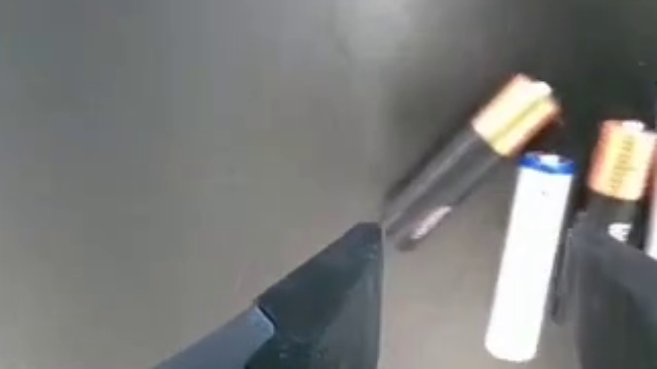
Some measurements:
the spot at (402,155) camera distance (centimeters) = 13.4
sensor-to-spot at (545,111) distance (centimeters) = 11.9
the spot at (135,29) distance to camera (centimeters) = 14.2
